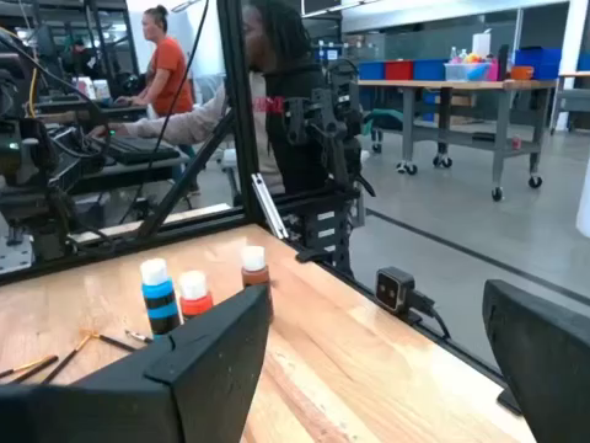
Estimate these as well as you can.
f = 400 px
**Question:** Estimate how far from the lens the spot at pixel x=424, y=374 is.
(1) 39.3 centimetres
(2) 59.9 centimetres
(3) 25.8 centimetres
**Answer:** 1

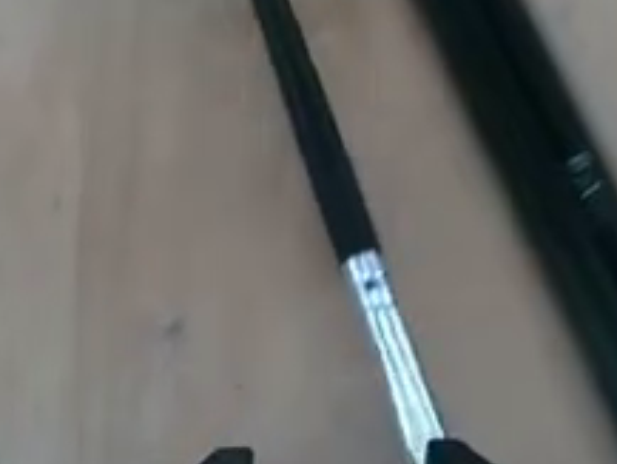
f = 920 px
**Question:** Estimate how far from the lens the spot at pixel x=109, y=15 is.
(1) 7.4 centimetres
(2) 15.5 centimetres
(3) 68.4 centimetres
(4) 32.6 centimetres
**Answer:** 2

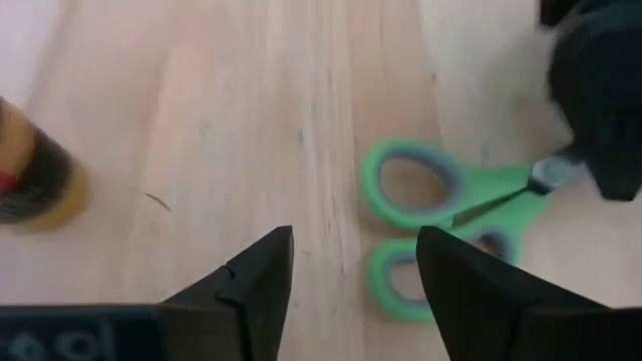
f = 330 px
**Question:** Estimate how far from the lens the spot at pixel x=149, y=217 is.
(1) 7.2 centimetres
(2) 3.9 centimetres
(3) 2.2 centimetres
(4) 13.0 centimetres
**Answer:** 4

